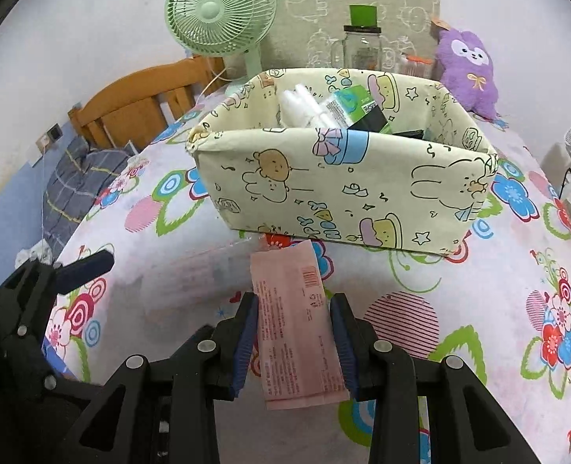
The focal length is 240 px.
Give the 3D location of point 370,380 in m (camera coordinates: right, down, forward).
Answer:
(0.027, 0.047, 0.063)

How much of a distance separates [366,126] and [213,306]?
0.591 feet

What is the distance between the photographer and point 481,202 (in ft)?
0.378

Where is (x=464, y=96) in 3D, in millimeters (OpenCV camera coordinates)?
(342, -268, 319)

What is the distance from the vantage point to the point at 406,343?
13.4cm

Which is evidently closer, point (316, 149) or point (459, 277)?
point (316, 149)

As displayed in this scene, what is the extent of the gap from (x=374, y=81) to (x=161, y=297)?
28.8cm

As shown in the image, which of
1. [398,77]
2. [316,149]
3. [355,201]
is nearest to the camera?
[316,149]

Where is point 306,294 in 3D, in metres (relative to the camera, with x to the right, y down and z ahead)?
(0.011, 0.032, 0.122)

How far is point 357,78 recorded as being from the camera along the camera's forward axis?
205mm

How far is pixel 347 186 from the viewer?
139mm

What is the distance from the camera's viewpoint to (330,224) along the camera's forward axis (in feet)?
0.558

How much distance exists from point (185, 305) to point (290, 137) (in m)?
0.147

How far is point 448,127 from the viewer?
0.509 feet

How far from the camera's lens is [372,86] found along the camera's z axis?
20.6cm

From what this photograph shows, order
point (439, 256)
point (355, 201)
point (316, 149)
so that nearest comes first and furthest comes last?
point (316, 149)
point (355, 201)
point (439, 256)

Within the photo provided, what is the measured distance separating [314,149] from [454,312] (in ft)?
0.486

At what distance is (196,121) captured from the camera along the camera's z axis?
0.417 meters

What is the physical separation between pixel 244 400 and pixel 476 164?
0.197 m

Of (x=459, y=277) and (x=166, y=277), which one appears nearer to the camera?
(x=459, y=277)

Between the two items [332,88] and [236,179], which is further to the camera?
[332,88]

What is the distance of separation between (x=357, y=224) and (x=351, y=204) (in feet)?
0.065

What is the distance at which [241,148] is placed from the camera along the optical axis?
131 millimetres
